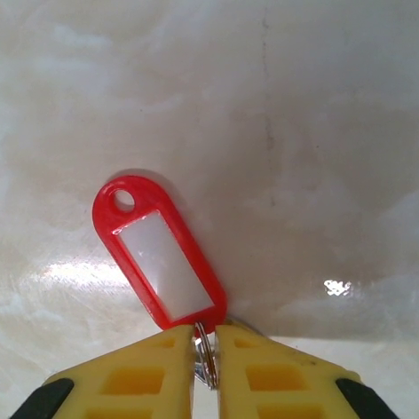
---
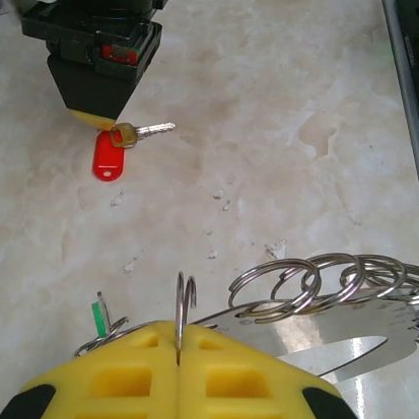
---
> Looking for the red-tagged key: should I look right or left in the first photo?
left
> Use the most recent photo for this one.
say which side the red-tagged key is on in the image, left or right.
left
